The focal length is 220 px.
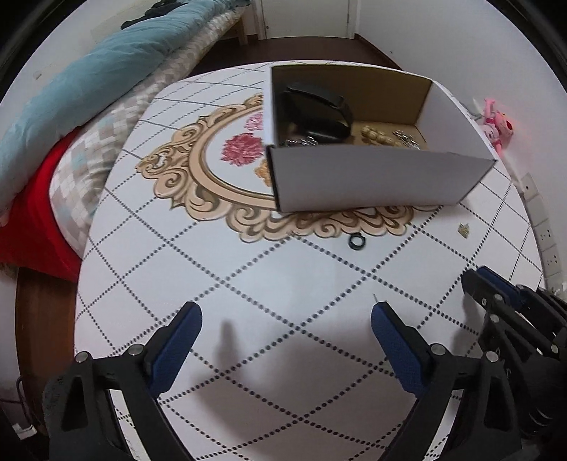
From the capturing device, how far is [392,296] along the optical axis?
14.1 cm

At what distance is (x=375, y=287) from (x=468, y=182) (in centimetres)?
12.3

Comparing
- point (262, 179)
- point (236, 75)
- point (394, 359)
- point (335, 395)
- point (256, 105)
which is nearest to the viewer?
point (394, 359)

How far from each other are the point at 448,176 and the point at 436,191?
0.02 metres

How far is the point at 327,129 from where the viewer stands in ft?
0.63

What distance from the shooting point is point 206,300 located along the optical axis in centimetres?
14.9

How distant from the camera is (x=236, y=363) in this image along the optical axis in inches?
5.07

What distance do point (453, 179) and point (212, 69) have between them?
68.16 inches

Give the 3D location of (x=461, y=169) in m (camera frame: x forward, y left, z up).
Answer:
(0.119, -0.133, 0.048)

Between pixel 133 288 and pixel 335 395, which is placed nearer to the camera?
pixel 335 395

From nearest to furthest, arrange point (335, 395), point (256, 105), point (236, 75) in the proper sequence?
point (335, 395)
point (256, 105)
point (236, 75)

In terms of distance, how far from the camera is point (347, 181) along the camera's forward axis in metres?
0.14

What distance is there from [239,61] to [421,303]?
1.78 metres

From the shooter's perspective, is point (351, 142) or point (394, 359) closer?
point (394, 359)

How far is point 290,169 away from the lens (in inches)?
5.02

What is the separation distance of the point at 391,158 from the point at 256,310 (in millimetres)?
133

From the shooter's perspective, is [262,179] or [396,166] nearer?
[396,166]

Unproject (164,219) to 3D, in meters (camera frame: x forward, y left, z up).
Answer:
(0.181, 0.109, 0.011)

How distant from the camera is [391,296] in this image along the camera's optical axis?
0.14 m

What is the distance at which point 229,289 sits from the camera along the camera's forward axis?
0.497 ft

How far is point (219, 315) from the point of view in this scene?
5.67 inches

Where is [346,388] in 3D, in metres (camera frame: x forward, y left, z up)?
(0.116, -0.043, -0.107)

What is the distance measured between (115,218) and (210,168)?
0.12m
